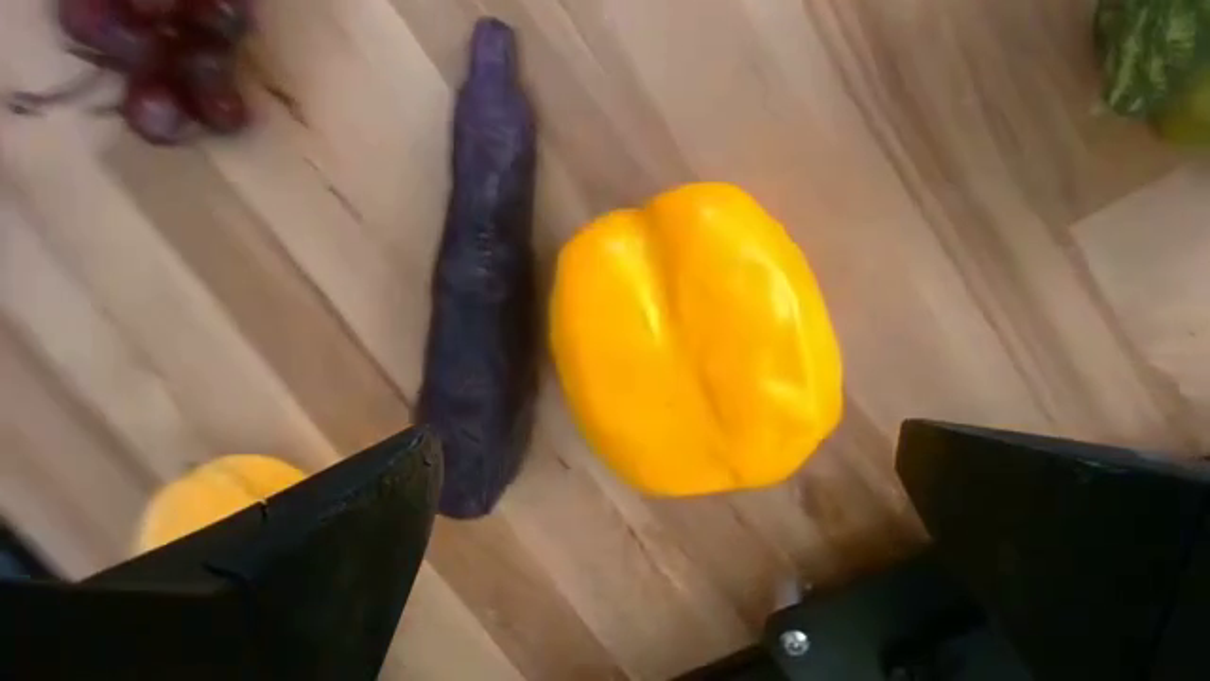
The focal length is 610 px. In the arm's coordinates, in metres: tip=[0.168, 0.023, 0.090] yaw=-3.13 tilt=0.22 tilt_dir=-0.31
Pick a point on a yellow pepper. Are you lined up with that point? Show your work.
Yellow pepper: at (698, 339)
Going straight down, the gripper lands at: (696, 374)
Gap right in the picture ≈ 0.000 m
Gap up in the picture ≈ 0.008 m
Picture right, in the arm's axes = (cos(yaw), sin(yaw)) = (cos(-3.13), sin(-3.13)) = (-1.000, -0.012)
Picture up, in the arm's axes = (-sin(yaw), cos(yaw)) = (0.012, -1.000)
Move = gap right × picture right + gap up × picture up = 0.000 × (-1.000, -0.012) + 0.008 × (0.012, -1.000) = (0.000, -0.008) m
New position = tip + move = (0.168, 0.023) + (0.000, -0.008) = (0.168, 0.015) m
Length of the move = √(0.000² + (-0.008)²) = 0.008 m
Lined up (within 0.02 m)? 0.008 < 0.02, so yes
